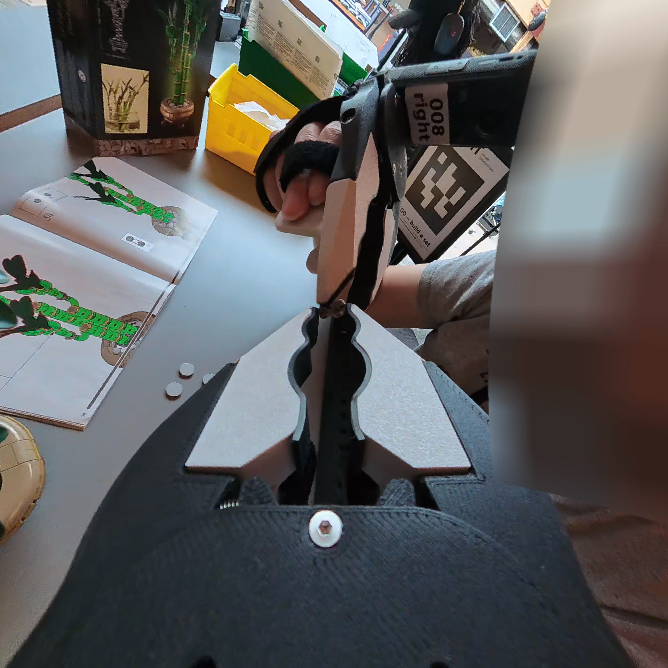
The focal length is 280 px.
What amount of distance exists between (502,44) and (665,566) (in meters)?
5.81

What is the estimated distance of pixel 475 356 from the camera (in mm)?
385

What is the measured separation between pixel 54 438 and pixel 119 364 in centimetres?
8.0

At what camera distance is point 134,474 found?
63 millimetres

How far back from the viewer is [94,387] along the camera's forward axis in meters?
0.27

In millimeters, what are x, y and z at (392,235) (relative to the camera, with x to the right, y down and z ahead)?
(45, -75, 214)

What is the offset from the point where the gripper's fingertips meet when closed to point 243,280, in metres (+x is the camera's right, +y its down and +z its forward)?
(-0.143, -0.070, 0.290)

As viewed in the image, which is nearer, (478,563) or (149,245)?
(478,563)

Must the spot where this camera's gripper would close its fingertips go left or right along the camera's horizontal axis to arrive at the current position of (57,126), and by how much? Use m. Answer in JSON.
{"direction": "left", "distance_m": 0.400}

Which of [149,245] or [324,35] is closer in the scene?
[149,245]

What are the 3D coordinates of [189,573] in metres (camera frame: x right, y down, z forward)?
(-0.023, 0.038, 0.045)

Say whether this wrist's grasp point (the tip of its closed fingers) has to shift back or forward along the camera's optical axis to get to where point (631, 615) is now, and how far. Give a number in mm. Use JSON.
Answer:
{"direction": "forward", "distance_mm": 66}

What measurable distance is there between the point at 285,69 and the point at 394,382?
3.149ft

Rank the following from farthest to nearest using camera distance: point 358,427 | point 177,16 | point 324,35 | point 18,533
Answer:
point 324,35 > point 177,16 > point 18,533 > point 358,427

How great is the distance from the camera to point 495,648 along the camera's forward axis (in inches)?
1.50

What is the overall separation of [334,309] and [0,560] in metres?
0.29

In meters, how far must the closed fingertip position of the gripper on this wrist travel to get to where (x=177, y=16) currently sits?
0.51

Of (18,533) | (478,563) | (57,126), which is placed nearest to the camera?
(478,563)

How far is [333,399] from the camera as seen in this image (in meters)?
0.40

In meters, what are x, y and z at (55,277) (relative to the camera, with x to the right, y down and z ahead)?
(-0.297, -0.061, 0.299)

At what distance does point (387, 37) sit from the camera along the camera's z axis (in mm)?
2971

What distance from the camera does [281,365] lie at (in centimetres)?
9.4

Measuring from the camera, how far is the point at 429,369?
92 millimetres

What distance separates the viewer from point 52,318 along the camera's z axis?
28.2 cm

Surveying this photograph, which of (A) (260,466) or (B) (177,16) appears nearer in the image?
(A) (260,466)

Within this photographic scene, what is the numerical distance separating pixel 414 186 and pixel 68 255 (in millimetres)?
719

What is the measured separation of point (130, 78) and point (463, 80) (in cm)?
45.5
